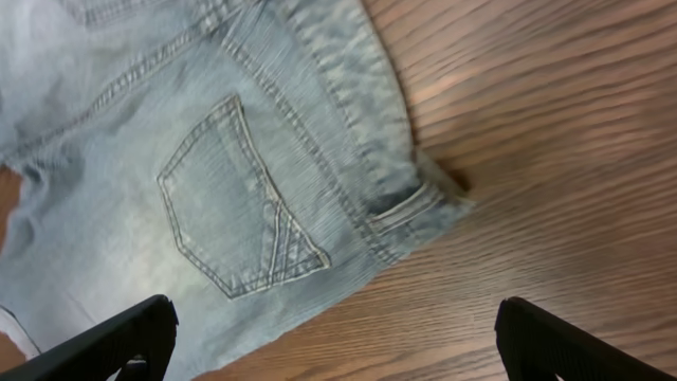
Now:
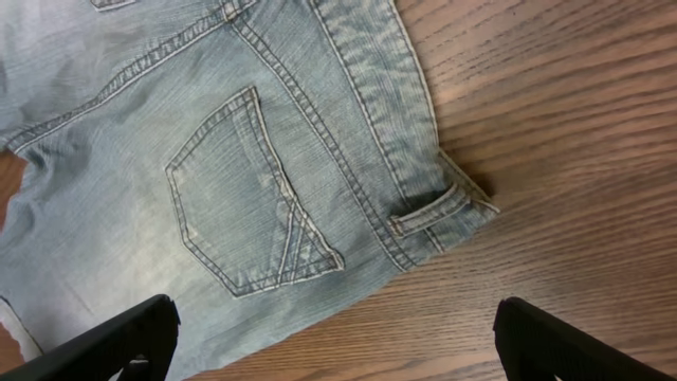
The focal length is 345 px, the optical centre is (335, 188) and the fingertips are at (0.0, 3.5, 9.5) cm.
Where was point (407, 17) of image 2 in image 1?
[379, 22]
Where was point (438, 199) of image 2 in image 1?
[412, 196]
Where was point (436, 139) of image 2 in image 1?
[409, 138]
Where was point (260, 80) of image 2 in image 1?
[242, 89]
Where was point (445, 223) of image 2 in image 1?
[421, 219]
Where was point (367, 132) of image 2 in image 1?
[344, 135]
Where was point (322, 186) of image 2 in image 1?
[304, 188]
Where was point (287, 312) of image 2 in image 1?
[279, 311]
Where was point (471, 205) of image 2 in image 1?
[445, 201]
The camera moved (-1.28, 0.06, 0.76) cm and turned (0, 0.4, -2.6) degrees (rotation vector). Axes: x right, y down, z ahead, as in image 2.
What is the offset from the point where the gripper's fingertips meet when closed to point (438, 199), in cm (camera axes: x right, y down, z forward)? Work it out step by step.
In image 1: (412, 196)
Lens distortion: small
Without the rotation = (412, 196) rotated by (0, -0.4, 2.6) degrees = (409, 199)
Shift in x = 409 − 438 = -29 px
Pixels from centre = 409 − 335 = 74 px
Depth = (focal length × move right − pixels from centre × move ahead) ÷ shift = (345 × (-1.28) − 74 × 0.76) ÷ (-29) = (-441.6 − 56.24) ÷ (-29) = -497.84 ÷ (-29) = 17.2 cm
Right of the camera = (x − centre x) × depth ÷ focal length = (438 − 335) × 17.2 ÷ 345 = 5.1 cm
Down from the camera = (y − centre y) × depth ÷ focal length = (199 − 188) × 17.2 ÷ 345 = 0.5 cm
Offset = (right, down, depth) − fingertips = (5.1, 0.5, 17.2) − (0.0, 3.5, 9.5) = (5.1, -3.0, 7.7) cm
Between the fingers? no
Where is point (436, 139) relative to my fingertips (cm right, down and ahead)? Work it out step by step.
In image 1: (409, 138)
Lens distortion: small
Without the rotation = (409, 138) rotated by (0, -0.4, 2.6) degrees = (409, 141)
Shift in x = 409 − 436 = -27 px
Pixels from centre = 409 − 335 = 74 px
Depth = (focal length × move right − pixels from centre × move ahead) ÷ shift = (345 × (-1.28) − 74 × 0.76) ÷ (-27) = (-441.6 − 56.24) ÷ (-27) = -497.84 ÷ (-27) = 18.4 cm
Right of the camera = (x − centre x) × depth ÷ focal length = (436 − 335) × 18.4 ÷ 345 = 5.4 cm
Down from the camera = (y − centre y) × depth ÷ focal length = (139 − 188) × 18.4 ÷ 345 = -2.6 cm
Offset = (right, down, depth) − fingertips = (5.4, -2.6, 18.4) − (0.0, 3.5, 9.5) = (5.4, -6.1, 8.9) cm
Between the fingers? no
